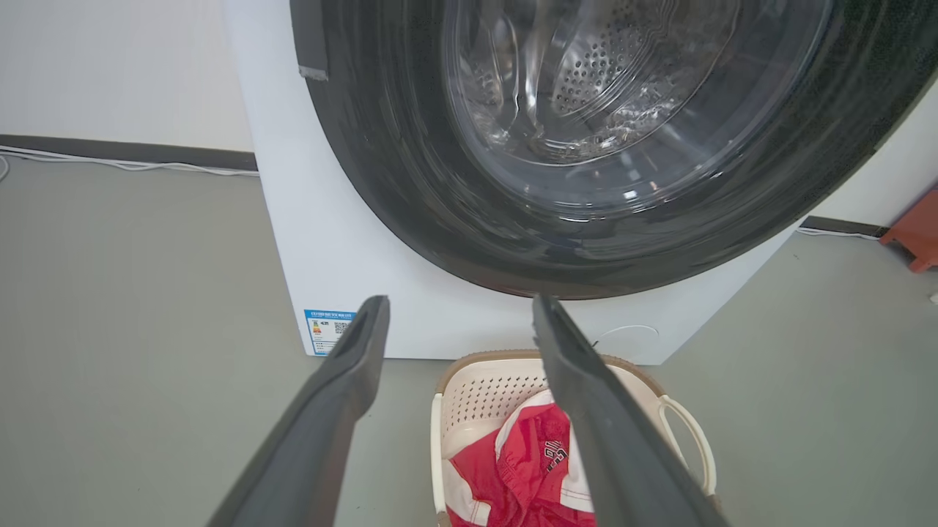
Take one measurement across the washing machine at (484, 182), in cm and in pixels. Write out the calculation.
Physical span ≈ 58.6 cm
Endpoints: (261, 182), (843, 182)
Apparent span = 843 - 261 = 582 px
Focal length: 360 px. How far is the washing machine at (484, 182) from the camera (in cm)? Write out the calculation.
Depth = focal length * physical span / apparent span = 360 * 58.6 / 582 = 36.2 cm
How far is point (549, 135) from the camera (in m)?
0.379
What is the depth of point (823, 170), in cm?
33.2
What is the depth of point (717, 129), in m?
0.354
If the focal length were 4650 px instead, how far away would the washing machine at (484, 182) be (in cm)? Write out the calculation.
Depth = focal length * physical span / apparent span = 4650 * 58.6 / 582 = 468.2 cm
